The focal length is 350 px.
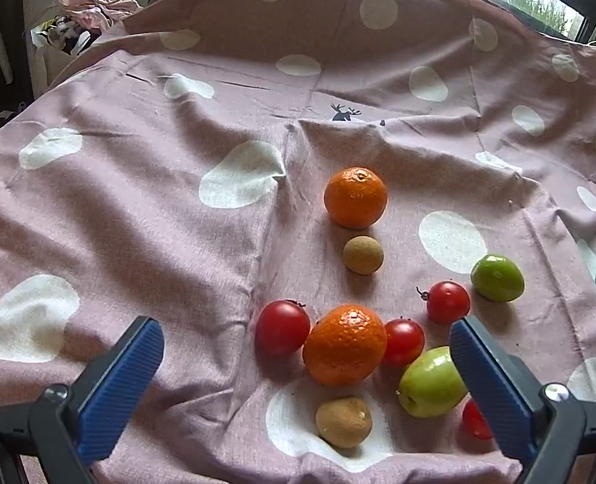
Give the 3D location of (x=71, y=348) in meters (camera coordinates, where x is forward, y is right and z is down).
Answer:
(0.148, -0.121, 0.058)

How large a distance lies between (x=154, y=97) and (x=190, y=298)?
0.282 m

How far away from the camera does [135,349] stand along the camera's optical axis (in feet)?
0.293

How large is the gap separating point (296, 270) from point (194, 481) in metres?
0.146

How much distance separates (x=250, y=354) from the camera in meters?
0.166

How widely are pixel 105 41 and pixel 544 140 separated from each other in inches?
28.87

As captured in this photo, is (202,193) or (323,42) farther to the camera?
(323,42)

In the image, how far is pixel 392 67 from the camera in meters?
0.464

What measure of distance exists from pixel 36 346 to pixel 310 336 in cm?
15.6

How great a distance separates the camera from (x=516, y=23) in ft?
1.569

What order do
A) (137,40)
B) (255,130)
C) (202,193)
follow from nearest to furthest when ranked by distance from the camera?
(202,193), (255,130), (137,40)

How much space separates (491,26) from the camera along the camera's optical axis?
473mm

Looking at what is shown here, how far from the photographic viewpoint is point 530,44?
0.480m

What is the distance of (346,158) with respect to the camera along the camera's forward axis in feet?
0.983

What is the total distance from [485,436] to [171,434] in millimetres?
157

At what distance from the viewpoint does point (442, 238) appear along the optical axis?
10.74 inches

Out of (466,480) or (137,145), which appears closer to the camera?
(466,480)

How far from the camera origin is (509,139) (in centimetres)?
43.6

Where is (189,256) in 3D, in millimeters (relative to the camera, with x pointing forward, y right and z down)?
(186, -60, 8)

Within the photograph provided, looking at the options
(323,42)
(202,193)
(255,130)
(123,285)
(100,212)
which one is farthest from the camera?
(323,42)

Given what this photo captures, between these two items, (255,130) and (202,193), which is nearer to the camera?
(202,193)

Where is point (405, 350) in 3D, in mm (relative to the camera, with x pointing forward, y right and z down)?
(174, 58, 59)

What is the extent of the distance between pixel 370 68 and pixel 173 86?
0.291m
